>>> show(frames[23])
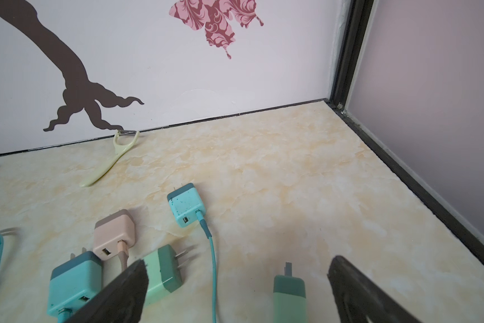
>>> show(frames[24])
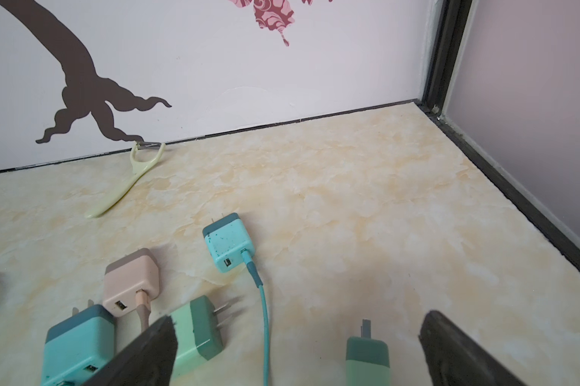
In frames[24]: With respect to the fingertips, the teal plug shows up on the left side of the frame.
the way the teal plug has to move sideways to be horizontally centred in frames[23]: right.
